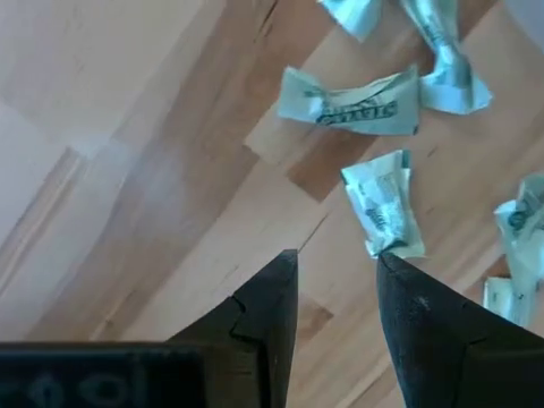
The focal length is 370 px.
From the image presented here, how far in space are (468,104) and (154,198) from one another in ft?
0.454

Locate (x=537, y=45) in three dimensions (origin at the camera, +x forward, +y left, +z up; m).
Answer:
(0.143, -0.112, 0.067)

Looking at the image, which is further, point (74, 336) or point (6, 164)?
point (74, 336)

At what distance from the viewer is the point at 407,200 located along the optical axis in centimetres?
16.1

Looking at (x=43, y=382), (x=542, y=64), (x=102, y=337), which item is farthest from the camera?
(x=102, y=337)

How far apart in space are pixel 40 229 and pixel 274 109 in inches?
4.62

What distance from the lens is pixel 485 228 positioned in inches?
6.57

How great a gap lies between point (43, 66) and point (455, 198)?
0.182 meters

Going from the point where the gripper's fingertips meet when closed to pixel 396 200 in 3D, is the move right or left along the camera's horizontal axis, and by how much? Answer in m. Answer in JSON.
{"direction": "right", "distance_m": 0.034}

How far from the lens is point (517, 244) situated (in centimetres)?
15.8

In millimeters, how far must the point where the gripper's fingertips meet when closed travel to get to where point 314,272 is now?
69

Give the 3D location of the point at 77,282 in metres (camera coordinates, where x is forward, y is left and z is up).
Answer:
(0.180, 0.090, -0.037)

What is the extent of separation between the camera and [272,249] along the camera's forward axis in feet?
0.568

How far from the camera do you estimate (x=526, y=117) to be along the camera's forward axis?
15.2 cm

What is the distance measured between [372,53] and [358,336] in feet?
0.444

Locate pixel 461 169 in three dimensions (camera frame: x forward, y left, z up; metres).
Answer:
(0.159, -0.087, 0.016)

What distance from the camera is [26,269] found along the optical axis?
0.179m

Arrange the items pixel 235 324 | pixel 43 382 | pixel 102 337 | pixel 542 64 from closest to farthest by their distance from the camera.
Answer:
pixel 43 382 → pixel 235 324 → pixel 542 64 → pixel 102 337

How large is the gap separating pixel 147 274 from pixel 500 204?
0.170m

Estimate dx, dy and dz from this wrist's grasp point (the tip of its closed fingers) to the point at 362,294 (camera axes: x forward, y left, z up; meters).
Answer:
(0.071, -0.024, -0.025)

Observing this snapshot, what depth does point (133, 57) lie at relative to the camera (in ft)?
0.496

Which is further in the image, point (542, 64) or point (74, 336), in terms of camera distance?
point (74, 336)

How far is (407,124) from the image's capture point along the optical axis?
151 millimetres

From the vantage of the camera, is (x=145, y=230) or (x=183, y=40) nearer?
(x=183, y=40)

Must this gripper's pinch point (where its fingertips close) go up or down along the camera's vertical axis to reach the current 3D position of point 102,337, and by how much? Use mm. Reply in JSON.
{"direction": "down", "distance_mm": 46}

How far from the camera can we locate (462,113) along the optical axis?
14.5 centimetres

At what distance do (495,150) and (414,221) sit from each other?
0.049 metres
